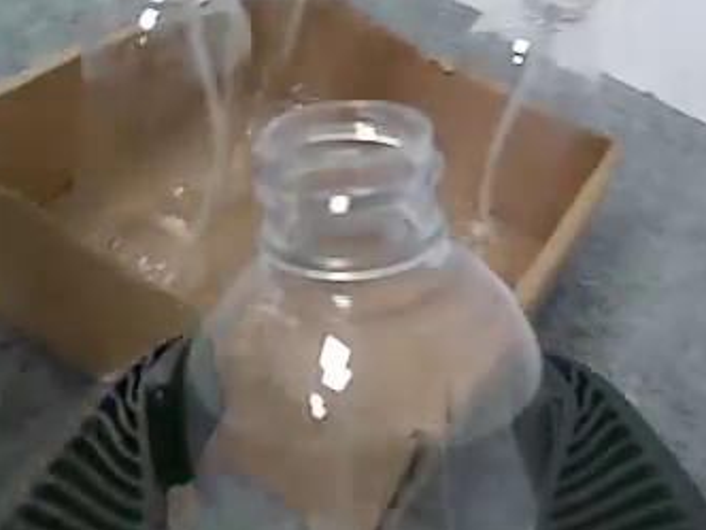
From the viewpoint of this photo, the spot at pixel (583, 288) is 13 in away.
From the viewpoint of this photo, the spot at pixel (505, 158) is 13 in away.
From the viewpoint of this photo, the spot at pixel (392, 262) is 4 in away.
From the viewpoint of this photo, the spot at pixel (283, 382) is 4 in away.
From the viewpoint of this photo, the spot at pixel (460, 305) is 5 in away.
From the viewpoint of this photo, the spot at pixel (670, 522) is 4 in away.
